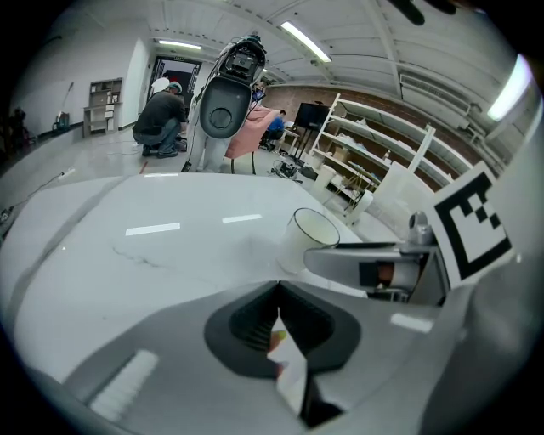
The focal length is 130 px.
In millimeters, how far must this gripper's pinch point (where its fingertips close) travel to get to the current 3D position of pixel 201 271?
127

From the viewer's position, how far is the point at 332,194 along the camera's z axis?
2.321 meters

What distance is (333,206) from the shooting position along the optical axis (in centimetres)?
183.5

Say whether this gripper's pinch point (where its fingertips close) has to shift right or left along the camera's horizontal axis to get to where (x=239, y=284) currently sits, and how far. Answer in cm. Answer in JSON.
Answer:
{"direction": "left", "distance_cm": 6.1}

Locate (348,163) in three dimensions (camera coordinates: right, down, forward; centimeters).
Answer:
(156.5, -114.5, 242.4)

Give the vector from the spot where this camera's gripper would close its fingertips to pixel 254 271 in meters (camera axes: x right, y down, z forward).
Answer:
(-0.042, 0.034, 0.084)

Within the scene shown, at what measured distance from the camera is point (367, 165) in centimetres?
228.0

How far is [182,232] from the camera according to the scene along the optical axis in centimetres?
19.1

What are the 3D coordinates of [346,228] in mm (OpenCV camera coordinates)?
(246, 43, 415)

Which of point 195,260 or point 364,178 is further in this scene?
point 364,178

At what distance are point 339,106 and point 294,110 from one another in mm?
1679

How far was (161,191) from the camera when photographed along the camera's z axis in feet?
0.768

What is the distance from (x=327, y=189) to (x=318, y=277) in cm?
252.0

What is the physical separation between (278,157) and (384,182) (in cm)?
280.0

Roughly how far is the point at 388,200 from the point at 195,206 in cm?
107.2

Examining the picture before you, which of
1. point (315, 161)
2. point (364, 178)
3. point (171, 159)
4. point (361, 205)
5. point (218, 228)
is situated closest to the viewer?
point (218, 228)

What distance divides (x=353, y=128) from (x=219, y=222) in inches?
129.32

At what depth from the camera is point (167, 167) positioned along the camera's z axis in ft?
3.442

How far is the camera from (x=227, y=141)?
0.946 metres

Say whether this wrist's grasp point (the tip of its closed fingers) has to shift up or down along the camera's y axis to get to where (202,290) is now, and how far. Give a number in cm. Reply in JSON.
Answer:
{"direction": "down", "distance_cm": 4.3}

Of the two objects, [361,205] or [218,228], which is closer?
[218,228]

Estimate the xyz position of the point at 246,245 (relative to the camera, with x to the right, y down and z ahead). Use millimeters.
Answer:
(-52, 53, 225)

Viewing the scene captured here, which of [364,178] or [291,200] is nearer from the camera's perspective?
[291,200]

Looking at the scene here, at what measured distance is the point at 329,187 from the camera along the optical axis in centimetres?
263.3

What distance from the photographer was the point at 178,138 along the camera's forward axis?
1417 mm

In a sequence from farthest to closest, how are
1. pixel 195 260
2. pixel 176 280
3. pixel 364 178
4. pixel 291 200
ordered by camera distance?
1. pixel 364 178
2. pixel 291 200
3. pixel 195 260
4. pixel 176 280

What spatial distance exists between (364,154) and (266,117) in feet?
6.562
